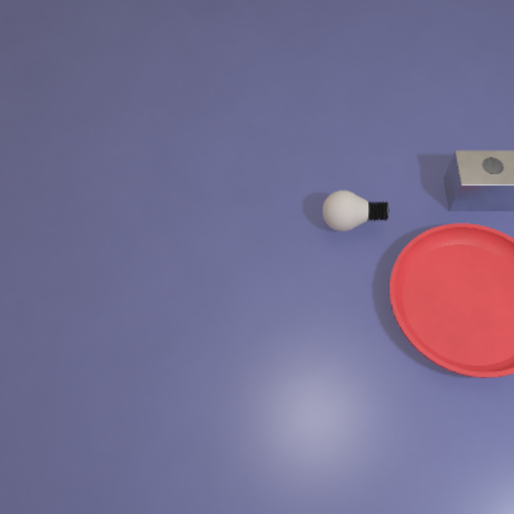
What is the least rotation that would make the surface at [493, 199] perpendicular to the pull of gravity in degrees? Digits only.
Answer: 90
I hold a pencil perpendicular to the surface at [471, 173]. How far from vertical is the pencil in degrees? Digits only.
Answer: 0
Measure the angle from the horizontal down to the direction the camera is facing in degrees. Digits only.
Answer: 62
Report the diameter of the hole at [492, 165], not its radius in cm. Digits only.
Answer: 2
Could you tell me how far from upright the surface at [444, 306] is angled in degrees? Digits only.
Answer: 90
